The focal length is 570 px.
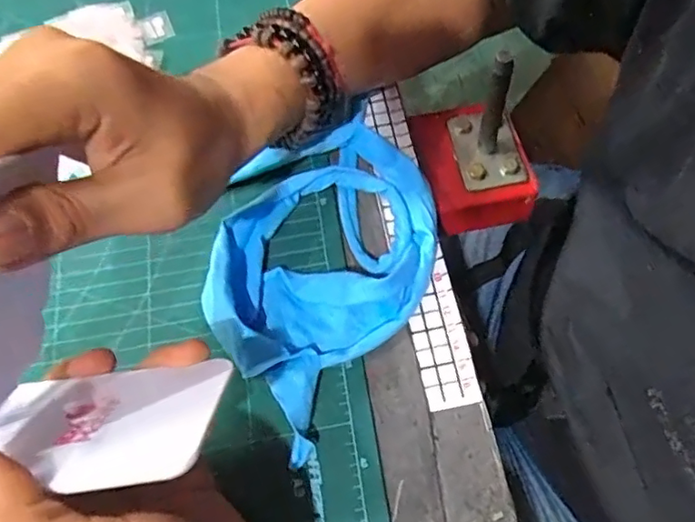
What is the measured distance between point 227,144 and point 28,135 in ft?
0.273

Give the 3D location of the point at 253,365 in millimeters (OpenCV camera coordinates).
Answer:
(-45, 51, 282)

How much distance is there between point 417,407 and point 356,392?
3.2cm

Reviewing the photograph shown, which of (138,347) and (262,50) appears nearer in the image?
(262,50)

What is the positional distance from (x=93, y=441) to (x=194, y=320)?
0.392ft

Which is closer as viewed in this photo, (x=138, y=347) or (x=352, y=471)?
(x=352, y=471)

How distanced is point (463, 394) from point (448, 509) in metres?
0.055

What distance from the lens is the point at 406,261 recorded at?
0.304 m

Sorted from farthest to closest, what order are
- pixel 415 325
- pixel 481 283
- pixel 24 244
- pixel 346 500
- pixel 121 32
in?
pixel 481 283
pixel 121 32
pixel 415 325
pixel 346 500
pixel 24 244

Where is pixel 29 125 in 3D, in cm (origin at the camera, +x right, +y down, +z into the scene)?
(-9.6, -4.1, 18.1)

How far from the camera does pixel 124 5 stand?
16.68 inches

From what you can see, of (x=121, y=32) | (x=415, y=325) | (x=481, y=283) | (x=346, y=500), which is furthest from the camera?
(x=481, y=283)

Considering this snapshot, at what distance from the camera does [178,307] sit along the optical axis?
322 mm

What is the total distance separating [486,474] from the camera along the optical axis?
10.67 inches

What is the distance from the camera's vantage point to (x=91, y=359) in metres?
0.242

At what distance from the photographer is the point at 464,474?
0.895 feet

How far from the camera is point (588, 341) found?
0.344m

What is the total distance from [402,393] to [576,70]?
22.7 cm

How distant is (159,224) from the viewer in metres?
0.213

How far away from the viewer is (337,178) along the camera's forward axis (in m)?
0.334

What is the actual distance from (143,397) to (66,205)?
0.080 metres

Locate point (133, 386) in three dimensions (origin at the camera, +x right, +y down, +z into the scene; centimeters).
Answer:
(-8.5, 5.0, 23.5)

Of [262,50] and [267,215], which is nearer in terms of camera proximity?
[262,50]
